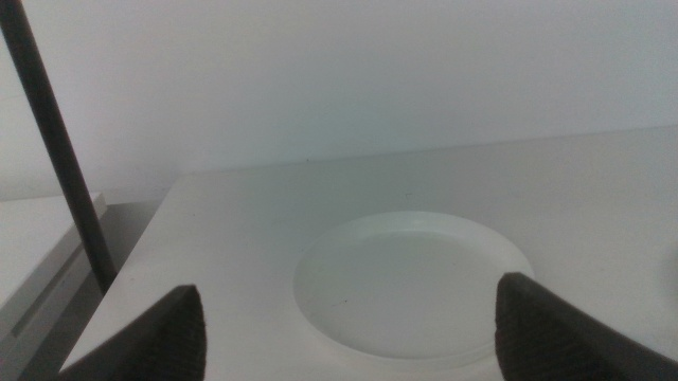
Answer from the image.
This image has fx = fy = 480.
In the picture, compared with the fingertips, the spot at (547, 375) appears lower.
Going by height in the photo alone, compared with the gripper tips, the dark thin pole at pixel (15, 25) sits higher.
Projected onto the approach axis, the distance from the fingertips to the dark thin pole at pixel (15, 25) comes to 27.7 centimetres.
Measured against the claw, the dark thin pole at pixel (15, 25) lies left.
